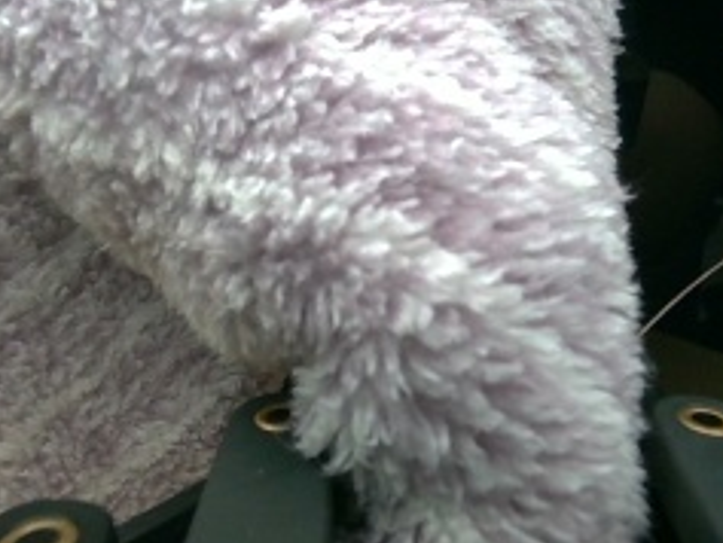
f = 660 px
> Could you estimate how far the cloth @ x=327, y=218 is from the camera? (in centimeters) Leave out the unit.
6.6
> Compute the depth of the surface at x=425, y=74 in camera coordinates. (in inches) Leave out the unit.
2.7
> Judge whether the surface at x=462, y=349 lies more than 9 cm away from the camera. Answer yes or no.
No.
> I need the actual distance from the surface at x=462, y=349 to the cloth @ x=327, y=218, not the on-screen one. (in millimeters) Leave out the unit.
18
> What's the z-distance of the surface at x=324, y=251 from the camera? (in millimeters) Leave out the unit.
66
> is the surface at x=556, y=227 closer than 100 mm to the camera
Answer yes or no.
Yes.
